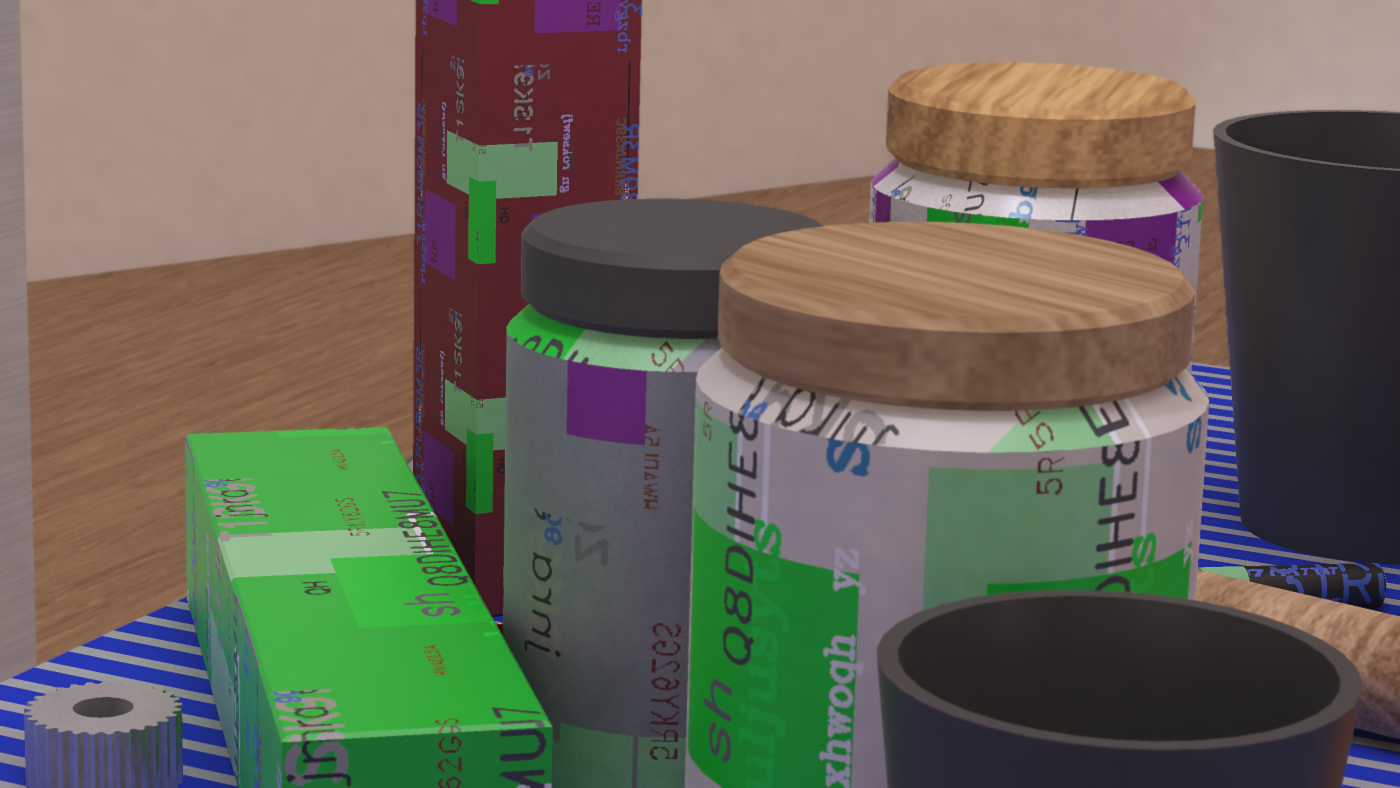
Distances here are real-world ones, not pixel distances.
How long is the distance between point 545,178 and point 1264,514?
213 mm

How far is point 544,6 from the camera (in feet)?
2.29

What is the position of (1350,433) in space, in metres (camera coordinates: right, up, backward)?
(0.157, -0.010, -0.775)

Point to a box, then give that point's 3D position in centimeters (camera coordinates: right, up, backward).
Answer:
(347, 622), at (-6.5, -4.2, -59.6)

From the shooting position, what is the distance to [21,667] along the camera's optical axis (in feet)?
4.00

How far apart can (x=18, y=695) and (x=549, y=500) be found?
5.82 inches

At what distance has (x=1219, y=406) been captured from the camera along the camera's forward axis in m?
0.93

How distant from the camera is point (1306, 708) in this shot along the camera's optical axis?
1.503 feet

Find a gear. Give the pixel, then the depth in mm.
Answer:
(104, 737), 607 mm

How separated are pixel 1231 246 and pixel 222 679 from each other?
0.933ft

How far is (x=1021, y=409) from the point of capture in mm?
493

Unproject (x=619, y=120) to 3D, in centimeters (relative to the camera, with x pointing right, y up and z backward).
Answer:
(-1.8, 6.1, -71.0)

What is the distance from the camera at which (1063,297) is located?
50.4cm

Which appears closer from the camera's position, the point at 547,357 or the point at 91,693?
the point at 547,357

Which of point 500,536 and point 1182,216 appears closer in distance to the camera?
point 1182,216

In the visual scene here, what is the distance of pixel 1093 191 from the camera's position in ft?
1.92

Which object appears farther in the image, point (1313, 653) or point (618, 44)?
point (618, 44)

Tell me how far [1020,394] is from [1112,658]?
0.141ft

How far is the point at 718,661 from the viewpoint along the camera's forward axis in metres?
0.52
